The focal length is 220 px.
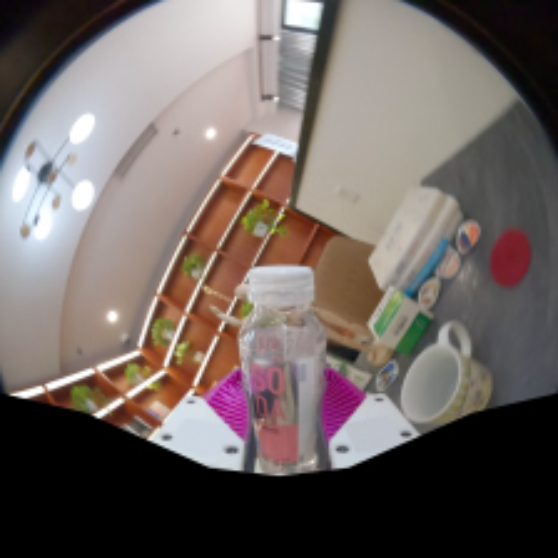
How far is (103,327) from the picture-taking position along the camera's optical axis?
5.908 ft

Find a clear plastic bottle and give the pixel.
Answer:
[280, 362]

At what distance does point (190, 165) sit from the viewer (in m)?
2.06

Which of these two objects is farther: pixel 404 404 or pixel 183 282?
pixel 183 282

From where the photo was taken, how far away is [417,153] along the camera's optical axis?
45.4 centimetres

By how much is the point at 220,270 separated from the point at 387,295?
92.24 inches

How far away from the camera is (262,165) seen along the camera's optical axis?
8.496 ft

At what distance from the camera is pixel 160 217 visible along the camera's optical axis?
2072 mm

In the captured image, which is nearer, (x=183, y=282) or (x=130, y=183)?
(x=130, y=183)

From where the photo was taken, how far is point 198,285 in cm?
246.7

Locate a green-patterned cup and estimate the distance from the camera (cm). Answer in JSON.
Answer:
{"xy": [442, 384], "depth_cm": 16.3}

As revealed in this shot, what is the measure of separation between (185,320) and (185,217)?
4.193 ft

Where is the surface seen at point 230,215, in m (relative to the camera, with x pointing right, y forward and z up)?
(-0.621, 2.584, 0.774)

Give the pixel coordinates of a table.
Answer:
(506,349)

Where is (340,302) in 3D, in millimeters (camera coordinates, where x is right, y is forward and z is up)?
(285, 1010, -119)

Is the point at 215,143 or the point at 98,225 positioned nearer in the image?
the point at 98,225

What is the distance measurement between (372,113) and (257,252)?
2.16m

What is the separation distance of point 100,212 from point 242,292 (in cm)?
178.4

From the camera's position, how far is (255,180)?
2574 millimetres

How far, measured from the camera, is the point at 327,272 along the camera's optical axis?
3.397ft
